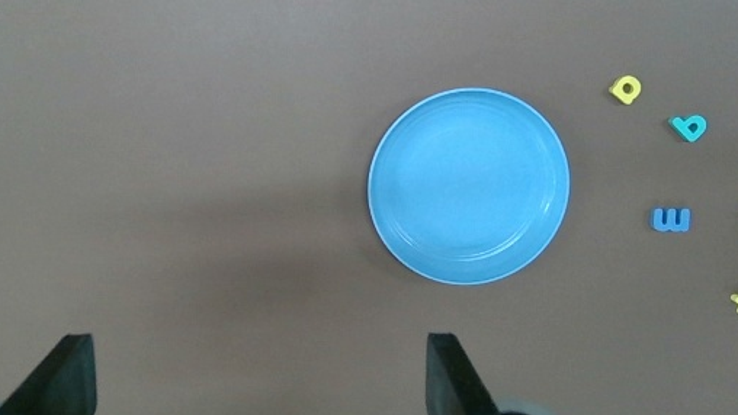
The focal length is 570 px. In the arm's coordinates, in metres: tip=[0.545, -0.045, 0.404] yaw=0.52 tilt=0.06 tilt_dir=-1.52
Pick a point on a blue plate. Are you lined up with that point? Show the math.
Blue plate: pixel (469, 179)
Where the gripper would land: (299, 137)
Gap right in the image ≈ 0.171 m
Gap up in the image ≈ -0.046 m
Image right, in the arm's axes = (cos(yaw), sin(yaw)) = (cos(0.52), sin(0.52)) = (0.868, 0.497)
Image up, in the arm's axes = (-sin(yaw), cos(yaw)) = (-0.497, 0.868)
Move = gap right × image right + gap up × image up = 0.171 × (0.868, 0.497) + (-0.046) × (-0.497, 0.868) = (0.171, 0.045) m
Target = tip + move = (0.545, -0.045) + (0.171, 0.045) = (0.716, 0.000) m
Length of the move = √(0.171² + 0.045²) = 0.177 m
Lined up (within 0.02 m)? 0.177 ≥ 0.02, so no
